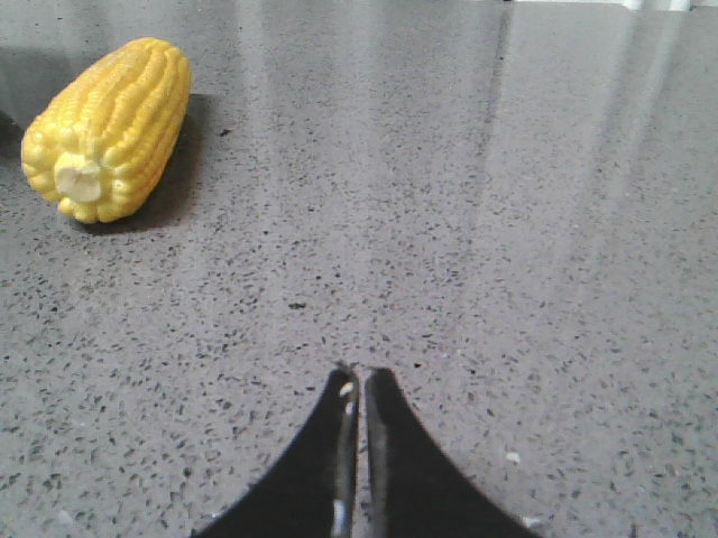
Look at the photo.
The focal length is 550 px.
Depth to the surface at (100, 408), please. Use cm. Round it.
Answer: Close to 16 centimeters.
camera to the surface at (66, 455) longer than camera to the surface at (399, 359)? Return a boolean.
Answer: False
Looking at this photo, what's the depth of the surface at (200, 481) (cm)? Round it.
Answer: 15 centimeters, roughly.
